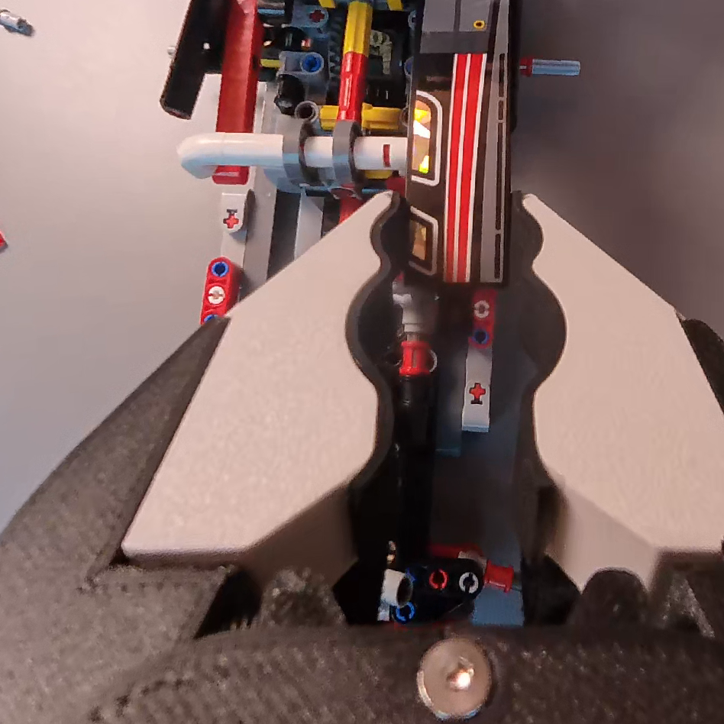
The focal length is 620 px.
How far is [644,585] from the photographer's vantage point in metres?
0.064

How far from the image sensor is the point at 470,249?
5.19 inches

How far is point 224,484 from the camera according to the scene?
0.077m

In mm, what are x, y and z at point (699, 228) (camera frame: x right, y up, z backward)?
(113, 45, -184)

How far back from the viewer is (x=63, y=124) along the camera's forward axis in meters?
0.227

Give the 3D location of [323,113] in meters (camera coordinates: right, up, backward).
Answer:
(-0.009, 0.069, -0.161)

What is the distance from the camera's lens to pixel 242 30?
15.8 centimetres

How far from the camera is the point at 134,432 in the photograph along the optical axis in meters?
0.084

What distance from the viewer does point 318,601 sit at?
0.065 m

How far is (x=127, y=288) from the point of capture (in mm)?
221

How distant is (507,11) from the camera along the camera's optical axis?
5.33 inches

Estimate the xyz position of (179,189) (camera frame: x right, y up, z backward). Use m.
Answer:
(-0.061, 0.063, -0.218)

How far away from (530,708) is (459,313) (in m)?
0.112
